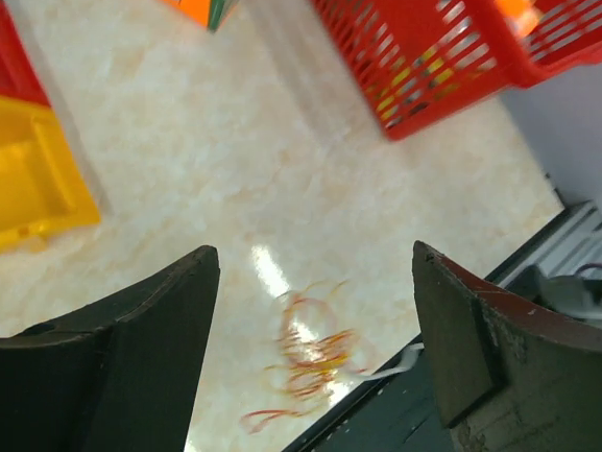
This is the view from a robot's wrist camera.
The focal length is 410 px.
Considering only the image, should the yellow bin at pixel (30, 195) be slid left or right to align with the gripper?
right
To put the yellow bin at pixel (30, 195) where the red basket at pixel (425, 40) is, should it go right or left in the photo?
right
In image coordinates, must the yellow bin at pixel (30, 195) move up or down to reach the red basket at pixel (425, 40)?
up
